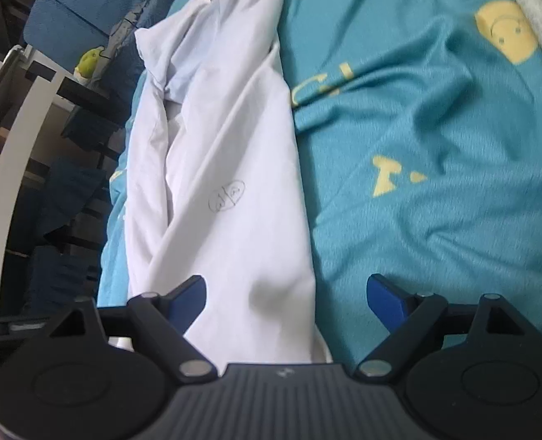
Operator: What's the camera's distance to the blue chair seen at 83,13 in inches? Leave out the unit.
Robot: 39
Operator: Tell me if point 124,41 is farther away than point 54,87. Yes or no?
Robot: yes
Operator: Depth of point 154,142 from the viewer in inches? Leave out the unit.
Robot: 14
Operator: What's the distance from my viewpoint to point 321,151 in inches? Leave out the unit.
Robot: 8
Operator: What depth would a depth sensor at the camera report for point 239,118 in inches? Leave out the unit.
Robot: 9
Operator: Give me the depth of point 157,168. [inches] Leave out the unit.
Robot: 13
Operator: Given 6.2 in, is point 410,341 nearer the camera than that? Yes or no?
Robot: yes
Operator: Report the point-to-point distance between the blue chair seen at 83,13 and point 124,41. [inches] Leave out the unit.
Robot: 20
